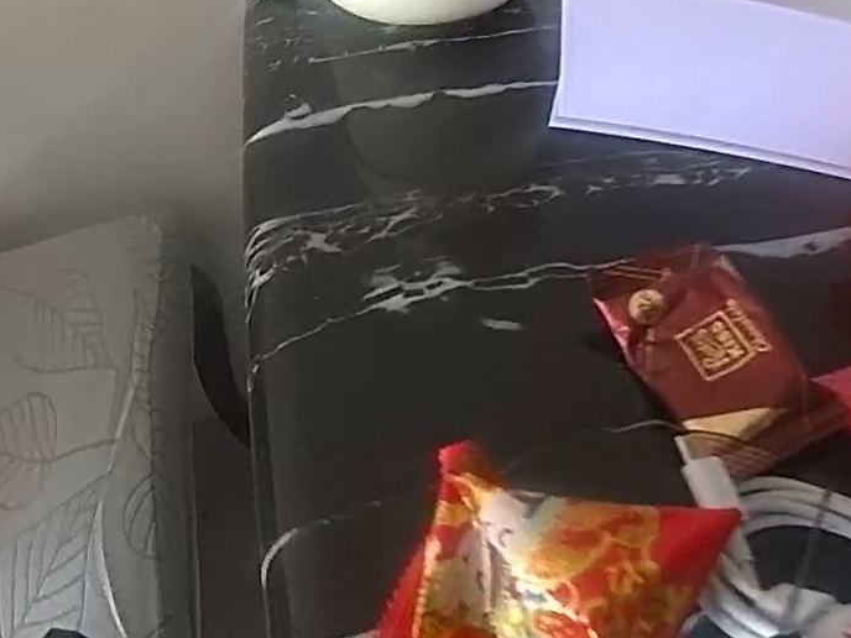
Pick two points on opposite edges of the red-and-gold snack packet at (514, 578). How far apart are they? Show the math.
Actual size: about 5.1 cm
Opposite edges: (421, 544), (675, 637)
Size in pixels = sqrt((675 - 421)^2 + (637 - 544)^2) = 270 px
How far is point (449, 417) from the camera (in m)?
0.186
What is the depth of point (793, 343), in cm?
18.8
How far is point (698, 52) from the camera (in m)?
0.202
